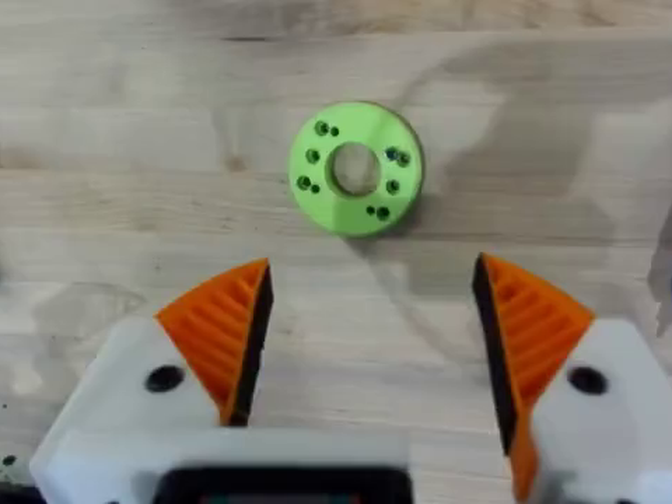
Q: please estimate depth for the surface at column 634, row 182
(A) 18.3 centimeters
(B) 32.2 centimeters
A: B
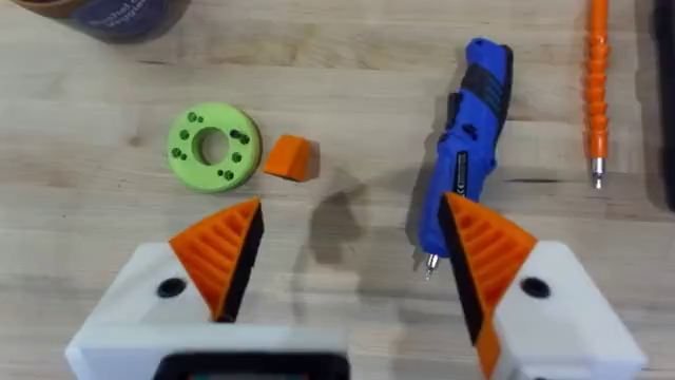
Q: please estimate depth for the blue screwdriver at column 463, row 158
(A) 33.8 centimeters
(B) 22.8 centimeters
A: A
